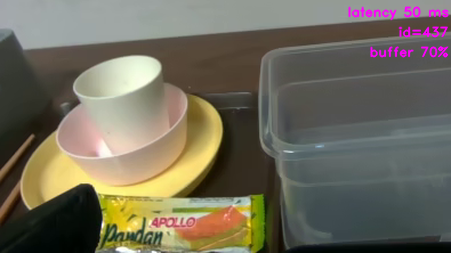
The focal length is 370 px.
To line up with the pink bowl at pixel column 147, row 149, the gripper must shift left.
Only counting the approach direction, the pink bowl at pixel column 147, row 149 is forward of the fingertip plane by 0.184m.
